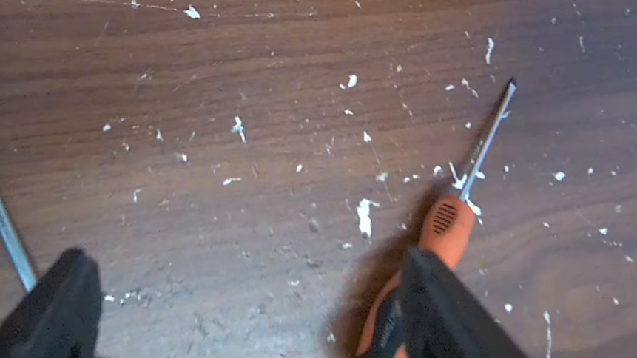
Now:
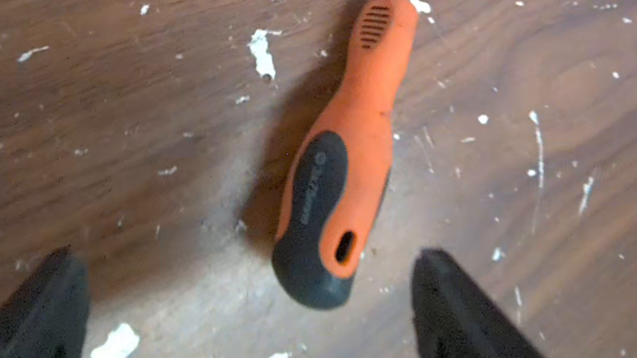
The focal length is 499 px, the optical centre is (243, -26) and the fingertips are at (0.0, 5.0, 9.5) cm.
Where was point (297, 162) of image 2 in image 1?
[379, 301]
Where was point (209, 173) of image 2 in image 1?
[318, 292]
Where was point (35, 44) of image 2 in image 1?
[234, 175]
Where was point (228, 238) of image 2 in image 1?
[322, 343]
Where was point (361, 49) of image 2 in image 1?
[432, 233]
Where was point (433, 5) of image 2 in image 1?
[483, 210]
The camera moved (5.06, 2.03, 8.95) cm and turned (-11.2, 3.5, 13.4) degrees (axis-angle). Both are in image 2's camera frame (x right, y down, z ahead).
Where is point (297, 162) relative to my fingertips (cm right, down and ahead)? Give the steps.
Same point in image 1: (379, 301)
Lens distortion: small
Corrected for the turn = (379, 301) rotated by (11.2, -3.5, -13.4) degrees = (389, 141)
Disparity in x = 389 - 297 = 92 px
Pixels from centre = 389 - 243 = 146 px
Depth = (focal length * move right - pixels from centre * move ahead) / disparity = (499 * 5.06 - 146 * 8.95) / 92 = (2524.94 - 1306.7) / 92 = 1218.24 / 92 = 13.2 cm
Right of the camera: about 1.4 cm
Down from the camera: about 4.6 cm
From the fingertips = (right, down, depth) - fingertips = (1.4, 4.6, 13.2) - (0.0, 5.0, 9.5) = (1.4, -0.4, 3.7) cm
Would closing now pinch that exact spot? no
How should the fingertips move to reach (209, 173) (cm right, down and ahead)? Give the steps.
Same point in image 1: (318, 292)
Lens distortion: small
Corrected for the turn = (318, 292) rotated by (11.2, -3.5, -13.4) degrees = (335, 148)
Disparity in x = 335 - 209 = 126 px
Pixels from centre = 335 - 243 = 92 px
Depth = (focal length * move right - pixels from centre * move ahead) / disparity = (499 * 5.06 - 92 * 8.95) / 126 = (2524.94 - 823.4) / 126 = 1701.54 / 126 = 13.5 cm
Right of the camera: about -0.9 cm
Down from the camera: about 5.0 cm
From the fingertips = (right, down, depth) - fingertips = (-0.9, 5.0, 13.5) - (0.0, 5.0, 9.5) = (-0.9, 0.0, 4.0) cm
Would closing now pinch that exact spot? no
